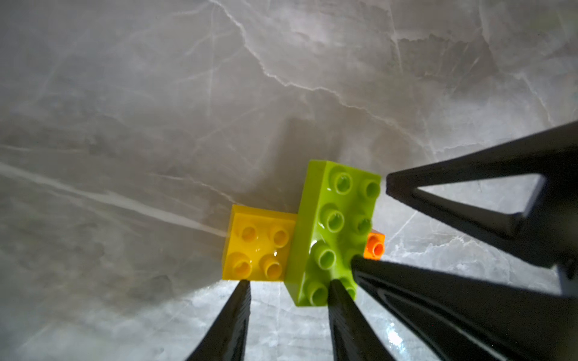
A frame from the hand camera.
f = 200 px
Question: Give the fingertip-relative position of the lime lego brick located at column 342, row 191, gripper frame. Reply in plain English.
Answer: The fingertips need to go 0.9 in to the right, 1.7 in up and 0.6 in forward.

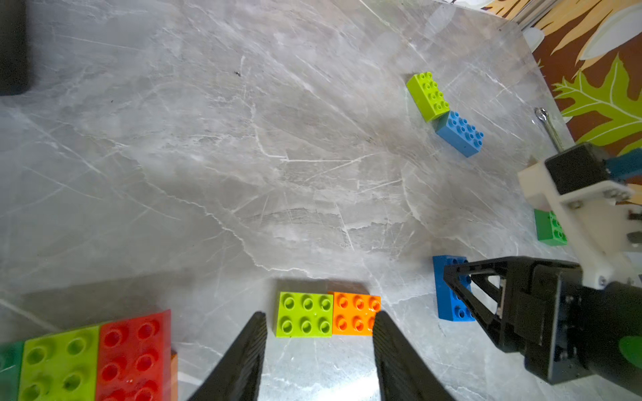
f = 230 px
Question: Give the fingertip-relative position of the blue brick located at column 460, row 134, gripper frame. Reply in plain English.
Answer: The fingertips need to go 7.8 in to the right, 0.8 in up and 10.2 in forward.

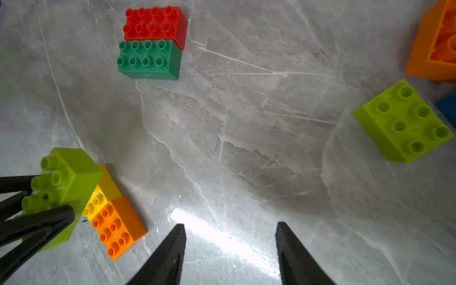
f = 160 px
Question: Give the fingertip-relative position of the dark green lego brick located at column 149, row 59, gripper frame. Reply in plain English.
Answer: The fingertips need to go 3.2 in to the left, 3.3 in up and 4.6 in forward.

